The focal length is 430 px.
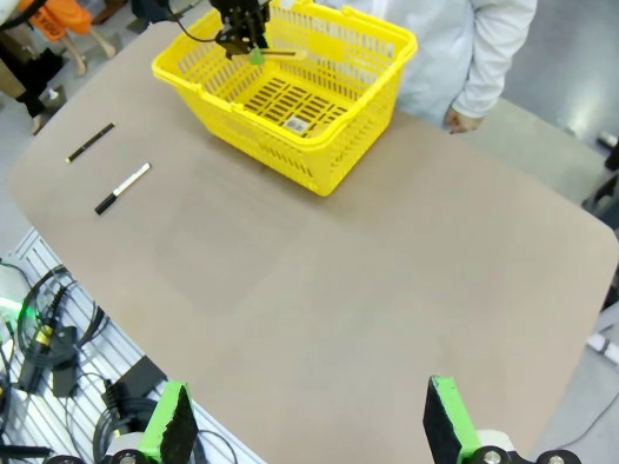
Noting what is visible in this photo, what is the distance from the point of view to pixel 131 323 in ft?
2.182

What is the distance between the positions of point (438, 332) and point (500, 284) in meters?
0.112

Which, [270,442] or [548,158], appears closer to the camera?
[270,442]

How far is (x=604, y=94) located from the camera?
5.400 feet

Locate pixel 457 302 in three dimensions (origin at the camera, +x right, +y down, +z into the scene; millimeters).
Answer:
(205, 95, 565)

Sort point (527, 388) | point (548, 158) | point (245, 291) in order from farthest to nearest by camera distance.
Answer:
point (548, 158), point (245, 291), point (527, 388)

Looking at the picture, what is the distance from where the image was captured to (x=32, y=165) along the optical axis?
0.779 m

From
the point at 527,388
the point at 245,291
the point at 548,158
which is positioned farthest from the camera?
the point at 548,158

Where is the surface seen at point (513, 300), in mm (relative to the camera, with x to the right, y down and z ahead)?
(281, 92, 540)

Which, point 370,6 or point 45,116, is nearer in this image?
point 370,6

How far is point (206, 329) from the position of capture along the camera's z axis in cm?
65.8

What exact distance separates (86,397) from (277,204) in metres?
0.490

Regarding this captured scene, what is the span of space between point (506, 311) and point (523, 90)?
1.630m

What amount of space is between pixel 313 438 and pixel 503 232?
0.399 meters

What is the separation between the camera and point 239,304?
2.182 ft

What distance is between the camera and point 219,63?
2.210 ft

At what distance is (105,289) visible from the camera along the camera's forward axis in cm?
69.7

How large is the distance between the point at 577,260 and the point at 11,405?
1064 mm

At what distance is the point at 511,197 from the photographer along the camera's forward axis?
1.975 feet

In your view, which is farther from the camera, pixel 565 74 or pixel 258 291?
pixel 565 74

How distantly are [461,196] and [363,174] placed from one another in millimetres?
164

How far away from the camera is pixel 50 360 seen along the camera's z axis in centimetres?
67.9

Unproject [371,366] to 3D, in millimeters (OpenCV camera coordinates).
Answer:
(85, 183, 562)
